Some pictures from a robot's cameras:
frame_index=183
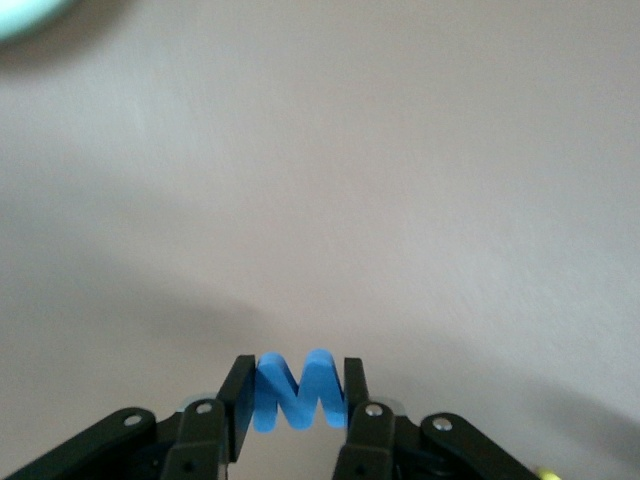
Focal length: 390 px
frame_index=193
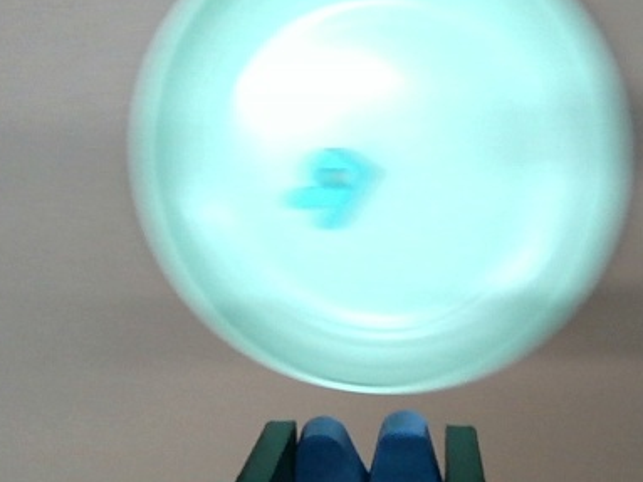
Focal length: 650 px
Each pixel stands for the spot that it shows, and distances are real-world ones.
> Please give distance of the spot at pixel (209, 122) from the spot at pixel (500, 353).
approx. 163 millimetres
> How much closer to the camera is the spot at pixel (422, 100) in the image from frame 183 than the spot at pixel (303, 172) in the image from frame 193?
50 millimetres
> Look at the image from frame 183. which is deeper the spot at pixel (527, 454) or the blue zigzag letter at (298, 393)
the spot at pixel (527, 454)
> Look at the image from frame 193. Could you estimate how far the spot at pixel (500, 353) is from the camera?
approx. 273 millimetres
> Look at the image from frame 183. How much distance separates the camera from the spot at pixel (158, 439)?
approx. 108 millimetres
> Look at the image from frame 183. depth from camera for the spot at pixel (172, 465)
approx. 85 millimetres
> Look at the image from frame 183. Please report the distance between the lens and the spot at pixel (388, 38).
approx. 244 millimetres
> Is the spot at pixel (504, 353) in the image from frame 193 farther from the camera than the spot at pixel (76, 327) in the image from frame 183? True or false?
true
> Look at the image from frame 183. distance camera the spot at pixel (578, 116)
approx. 253 millimetres
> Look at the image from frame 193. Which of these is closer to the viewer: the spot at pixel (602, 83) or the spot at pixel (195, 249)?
the spot at pixel (602, 83)
